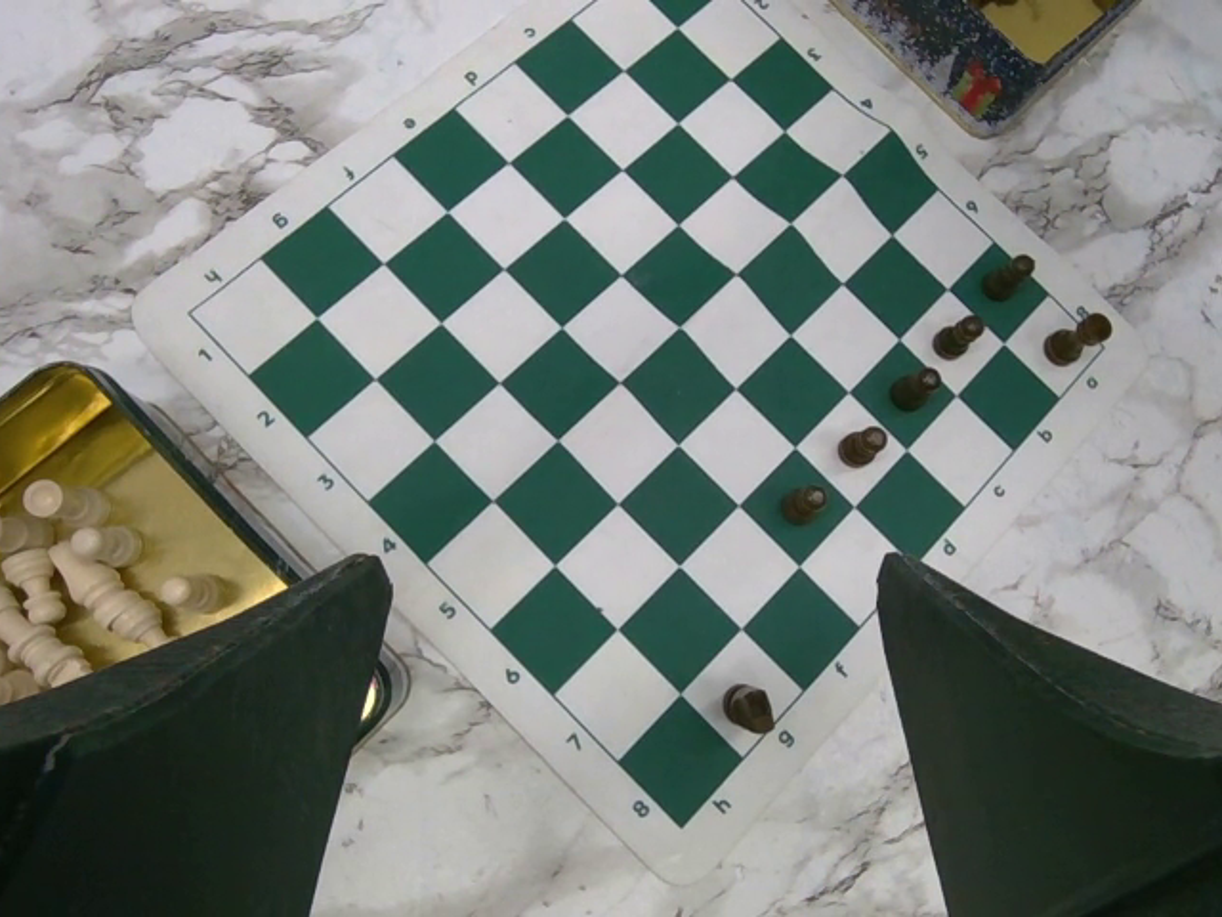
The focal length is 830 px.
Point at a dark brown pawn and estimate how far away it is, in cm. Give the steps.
Location: (1064, 344)
Opposite edges: (1046, 356), (1111, 323)
Apparent size = sqrt((1111 - 1046)^2 + (356 - 323)^2) = 73 px
Physical size: about 3.3 cm
Depth = focal length * physical size / apparent size = 830 * 3.3 / 73 = 37.5 cm
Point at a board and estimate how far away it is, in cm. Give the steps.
Location: (541, 335)
Opposite edges: (398, 608), (914, 109)
Apparent size = sqrt((914 - 398)^2 + (608 - 109)^2) = 718 px
Physical size: about 33.5 cm
Depth = focal length * physical size / apparent size = 830 * 33.5 / 718 = 38.7 cm
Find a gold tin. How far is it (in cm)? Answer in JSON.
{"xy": [63, 430], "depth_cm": 31.7}
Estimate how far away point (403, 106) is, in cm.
37.8
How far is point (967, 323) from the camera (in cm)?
36.5
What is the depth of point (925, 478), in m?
0.374
